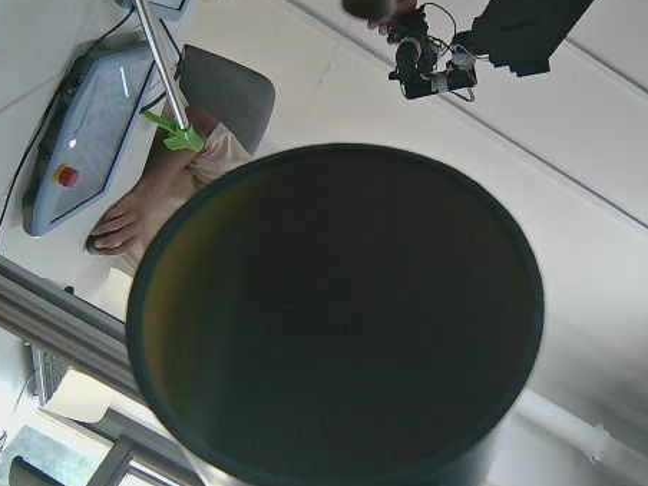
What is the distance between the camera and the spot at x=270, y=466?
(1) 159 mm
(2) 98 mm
(1) 159 mm

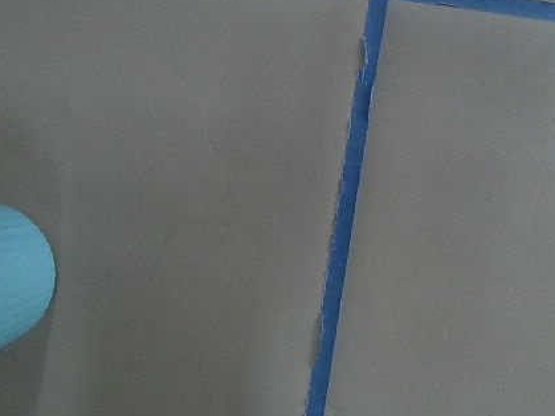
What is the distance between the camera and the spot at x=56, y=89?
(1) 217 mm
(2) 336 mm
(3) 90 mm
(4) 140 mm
(2) 336 mm

